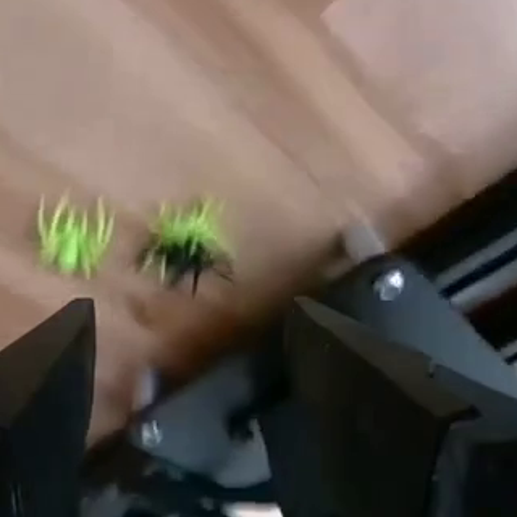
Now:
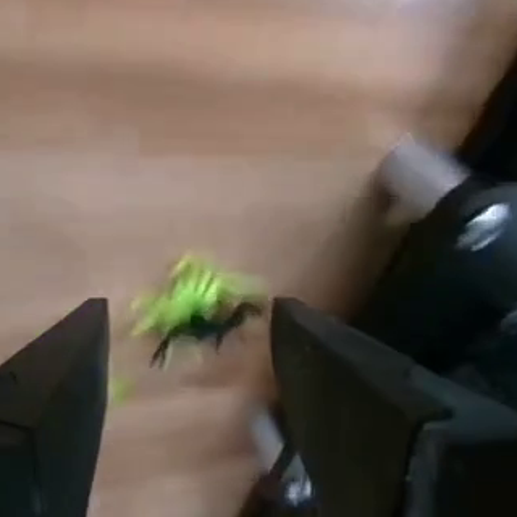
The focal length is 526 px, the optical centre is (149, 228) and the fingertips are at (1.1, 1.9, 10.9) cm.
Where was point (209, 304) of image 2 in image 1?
[198, 243]
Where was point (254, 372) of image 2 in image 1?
[177, 328]
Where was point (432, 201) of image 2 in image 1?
[368, 257]
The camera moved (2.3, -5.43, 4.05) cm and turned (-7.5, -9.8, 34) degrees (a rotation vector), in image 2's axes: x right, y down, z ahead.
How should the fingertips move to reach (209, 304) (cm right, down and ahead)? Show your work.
Match in image 1: (198, 243)
Lens distortion: small
Corrected for the turn = (198, 243) rotated by (7.5, 9.8, -34) degrees = (266, 119)
Disparity in y = 119 - 304 = -185 px
Pixels from centre = 119 - 228 = -109 px
Depth = (focal length * move down - pixels from centre * move ahead) / disparity = (526 * (-5.43) - (-109) * 4.05) / (-185) = (-2856.18 - (-441.45)) / (-185) = -2414.73 / (-185) = 13.1 cm
Right of the camera = (x - centre x) * depth / focal length = (209 - 149) * 13.1 / 526 = 1.5 cm
Down from the camera = (y - centre y) * depth / focal length = (304 - 228) * 13.1 / 526 = 1.9 cm
Offset = (right, down, depth) - fingertips = (1.5, 1.9, 13.1) - (1.1, 1.9, 10.9) = (0.4, 0.0, 2.2) cm
If I closed now, would that point be between the fingertips? no
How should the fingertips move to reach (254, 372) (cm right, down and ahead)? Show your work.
Match in image 1: (177, 328)
Lens distortion: small
Corrected for the turn = (177, 328) rotated by (7.5, 9.8, -34) degrees = (296, 204)
Disparity in y = 204 - 372 = -168 px
Pixels from centre = 204 - 228 = -24 px
Depth = (focal length * move down - pixels from centre * move ahead) / disparity = (526 * (-5.43) - (-24) * 4.05) / (-168) = (-2856.18 - (-97.2)) / (-168) = -2758.98 / (-168) = 16.4 cm
Right of the camera = (x - centre x) * depth / focal length = (254 - 149) * 16.4 / 526 = 3.3 cm
Down from the camera = (y - centre y) * depth / focal length = (372 - 228) * 16.4 / 526 = 4.5 cm
Offset = (right, down, depth) - fingertips = (3.3, 4.5, 16.4) - (1.1, 1.9, 10.9) = (2.2, 2.6, 5.5) cm
If I closed now, would that point be between the fingertips? no
